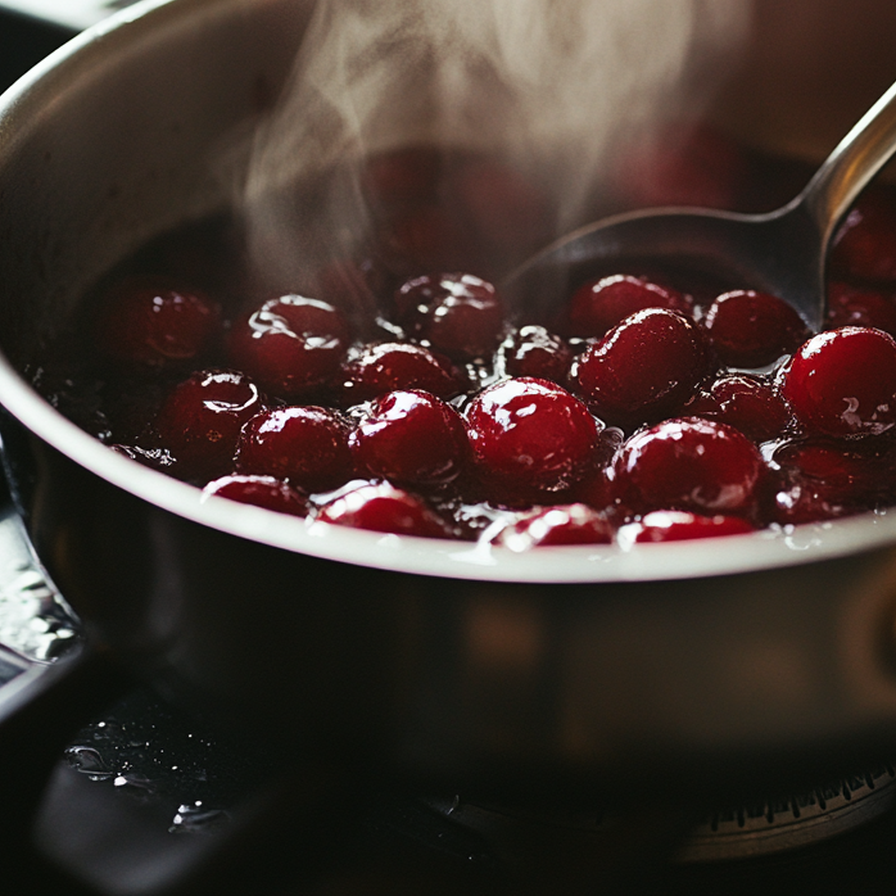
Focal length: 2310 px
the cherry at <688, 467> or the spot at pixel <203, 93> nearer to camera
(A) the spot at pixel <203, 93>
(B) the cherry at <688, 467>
B
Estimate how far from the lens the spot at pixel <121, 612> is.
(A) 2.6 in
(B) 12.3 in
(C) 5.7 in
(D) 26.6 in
B
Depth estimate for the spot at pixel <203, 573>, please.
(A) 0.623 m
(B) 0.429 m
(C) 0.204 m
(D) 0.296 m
D
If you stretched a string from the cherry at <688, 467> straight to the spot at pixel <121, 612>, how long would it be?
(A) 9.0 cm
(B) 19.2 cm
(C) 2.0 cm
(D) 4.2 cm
A
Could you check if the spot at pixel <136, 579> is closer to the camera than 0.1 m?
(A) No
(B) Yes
A
